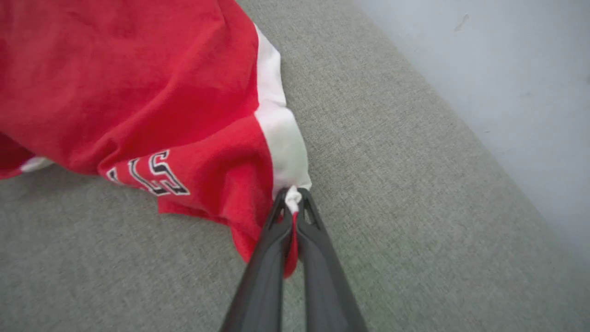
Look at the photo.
Could you estimate how far the point at (54, 83) is from the camera, in centimeters? No need to be exact. Just the number.
11
Estimate the distance between the camera and the point at (43, 270). I need it in centimeters. No need to be exact. Just the number.
11
I need the actual distance from the point at (67, 28) to the point at (43, 270), not the on-screen one. I need it in centimeters. No need to be exact. Just the number.
13
Which object has the greater depth, the point at (495, 120) or the point at (138, 306)?
point at (495, 120)
How far does the camera sit from the point at (380, 211), in centimeters? No need to be exact. Just the number.
15
So how far away from us is the point at (125, 52) in this picture, in centimeters? No need to be exact. Just the number.
13
